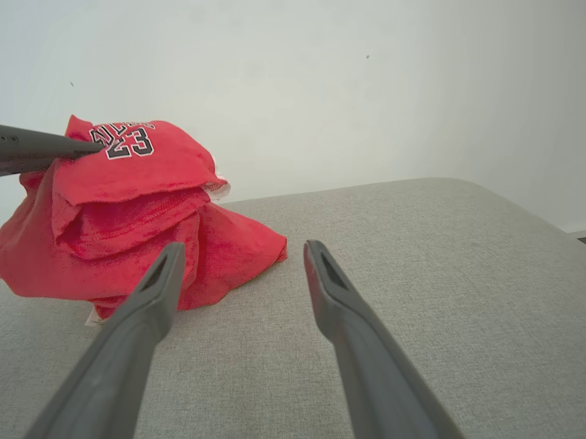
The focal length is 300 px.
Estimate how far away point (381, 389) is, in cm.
6.1
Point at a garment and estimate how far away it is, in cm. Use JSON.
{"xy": [117, 202], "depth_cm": 20.1}
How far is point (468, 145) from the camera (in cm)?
62.6
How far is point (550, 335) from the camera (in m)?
0.22
